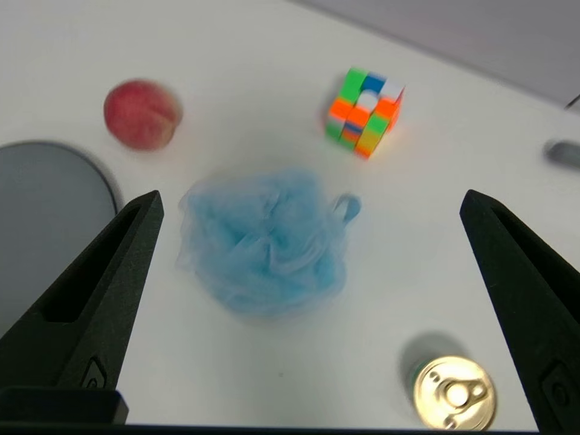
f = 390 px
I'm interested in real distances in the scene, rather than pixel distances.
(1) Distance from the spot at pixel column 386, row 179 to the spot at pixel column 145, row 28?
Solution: 342 mm
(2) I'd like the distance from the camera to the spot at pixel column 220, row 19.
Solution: 474 mm
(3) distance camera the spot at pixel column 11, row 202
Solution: 417 mm
